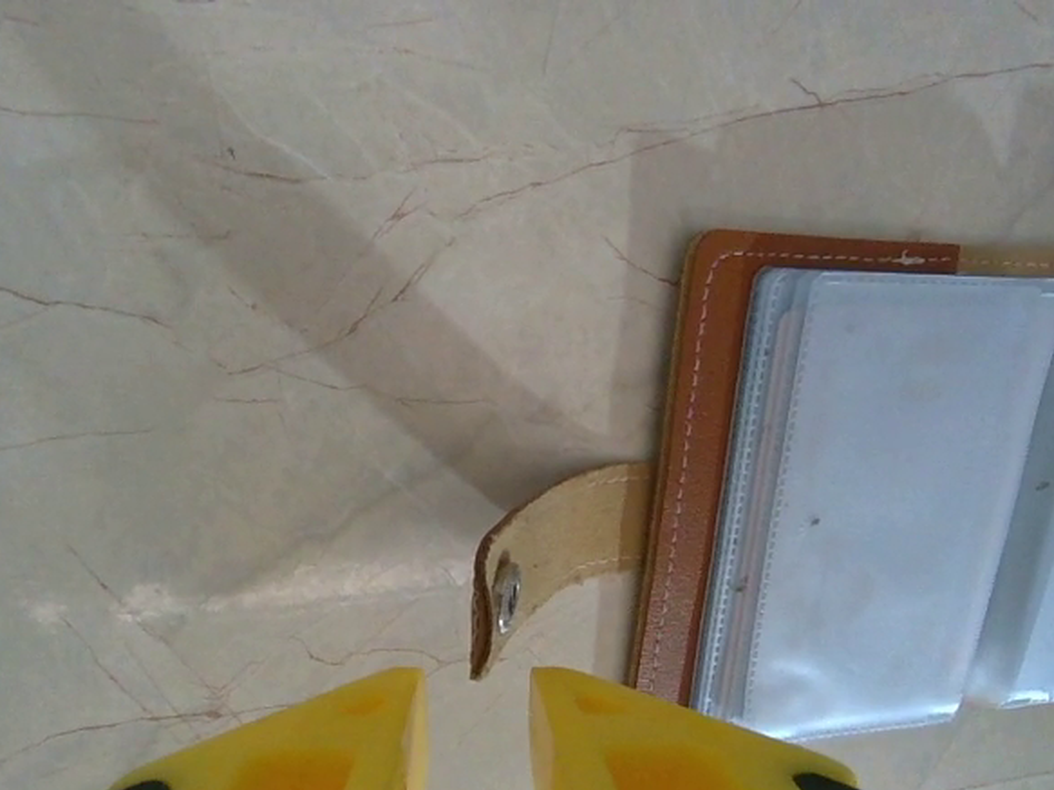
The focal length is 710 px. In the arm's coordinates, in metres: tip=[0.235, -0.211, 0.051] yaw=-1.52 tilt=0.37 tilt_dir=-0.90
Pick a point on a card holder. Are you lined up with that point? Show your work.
Card holder: pixel (890, 425)
Where the gripper would land: (416, 588)
Gap right in the image ≈ 0.086 m
Gap up in the image ≈ 0.026 m
Image right, in the arm's axes = (cos(yaw), sin(yaw)) = (cos(-1.52), sin(-1.52)) = (0.051, -0.999)
Image up, in the arm's axes = (-sin(yaw), cos(yaw)) = (0.999, 0.051)
Move = gap right · image right + gap up · image up = 0.086 · (0.051, -0.999) + 0.026 · (0.999, 0.051) = (0.030, -0.085) m
Goal = tip + move = (0.235, -0.211) + (0.030, -0.085) = (0.265, -0.296) m
Length of the move = √(0.030² + (-0.085)²) = 0.090 m
Lined up (within 0.02 m)? 0.090 ≥ 0.02, so no
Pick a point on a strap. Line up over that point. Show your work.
Strap: pixel (581, 532)
Where the gripper would land: (416, 588)
Gap right in the image ≈ 0.028 m
Gap up in the image ≈ 0.009 m
Image right, in the arm's axes = (cos(yaw), sin(yaw)) = (cos(-1.52), sin(-1.52)) = (0.051, -0.999)
Image up, in the arm's axes = (-sin(yaw), cos(yaw)) = (0.999, 0.051)
Move = gap right · image right + gap up · image up = 0.028 · (0.051, -0.999) + 0.009 · (0.999, 0.051) = (0.010, -0.028) m
Goal = tip + move = (0.235, -0.211) + (0.010, -0.028) = (0.245, -0.239) m
Length of the move = √(0.010² + (-0.028)²) = 0.030 m
Lined up to begin with (within 0.02 m)? 0.030 ≥ 0.02, so no
